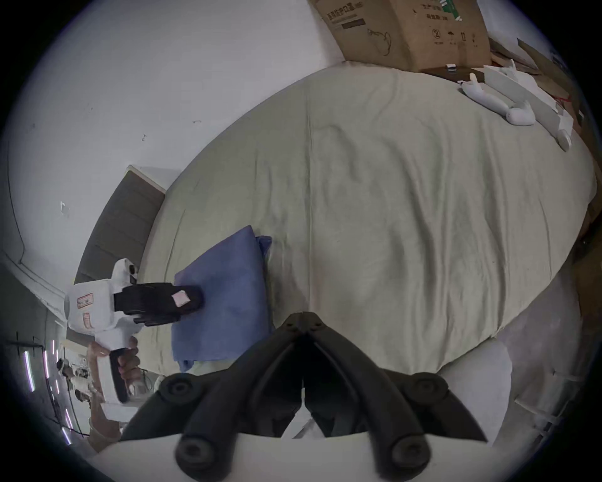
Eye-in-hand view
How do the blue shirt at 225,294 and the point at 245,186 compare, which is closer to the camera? blue shirt at 225,294
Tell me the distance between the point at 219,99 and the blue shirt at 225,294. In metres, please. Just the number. 1.047
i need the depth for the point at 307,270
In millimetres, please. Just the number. 211
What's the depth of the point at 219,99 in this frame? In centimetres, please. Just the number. 71.8
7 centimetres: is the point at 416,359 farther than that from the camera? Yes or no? Yes
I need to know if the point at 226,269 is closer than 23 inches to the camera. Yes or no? Yes
